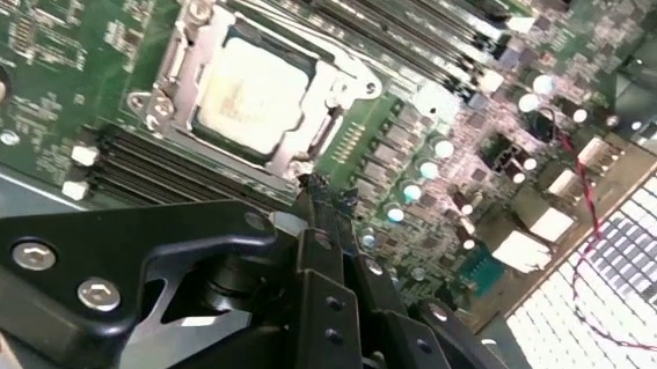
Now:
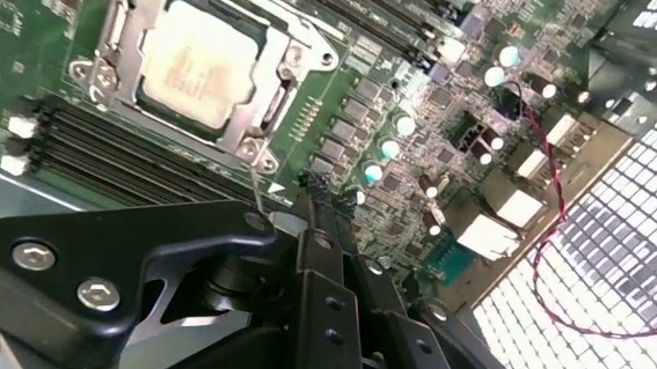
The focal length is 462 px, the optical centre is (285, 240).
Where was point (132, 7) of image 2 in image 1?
[191, 44]
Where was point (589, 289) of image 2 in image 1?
[623, 303]
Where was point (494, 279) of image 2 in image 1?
[526, 290]
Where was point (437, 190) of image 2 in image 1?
[472, 207]
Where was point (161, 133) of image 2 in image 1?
[212, 158]
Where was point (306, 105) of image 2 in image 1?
[349, 130]
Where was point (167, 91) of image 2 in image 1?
[221, 120]
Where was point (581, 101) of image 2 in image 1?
[609, 124]
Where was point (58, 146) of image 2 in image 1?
[113, 170]
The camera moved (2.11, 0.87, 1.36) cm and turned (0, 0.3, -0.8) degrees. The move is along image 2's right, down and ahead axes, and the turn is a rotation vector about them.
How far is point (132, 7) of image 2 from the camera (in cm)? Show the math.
Same point in image 1: (191, 44)
Lens distortion: small
With the camera's turn undone = (191, 44) rotated by (0, -0.3, 0.8) degrees = (191, 42)
Shift in x = 191 - 132 = 59 px
Pixels from centre = 191 - 285 = -94 px
Depth = (focal length * move right - pixels from centre * move ahead) / shift = (462 * 2.11 - (-94) * 1.36) / 59 = (974.82 - (-127.84)) / 59 = 1102.66 / 59 = 18.7 cm
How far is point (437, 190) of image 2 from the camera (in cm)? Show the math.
Same point in image 1: (472, 207)
Lens distortion: small
With the camera's turn undone = (472, 207) rotated by (0, -0.3, 0.8) degrees = (470, 210)
Shift in x = 470 - 437 = 33 px
Pixels from centre = 470 - 285 = 185 px
Depth = (focal length * move right - pixels from centre * move ahead) / shift = (462 * 2.11 - 185 * 1.36) / 33 = (974.82 - 251.6) / 33 = 723.22 / 33 = 21.9 cm
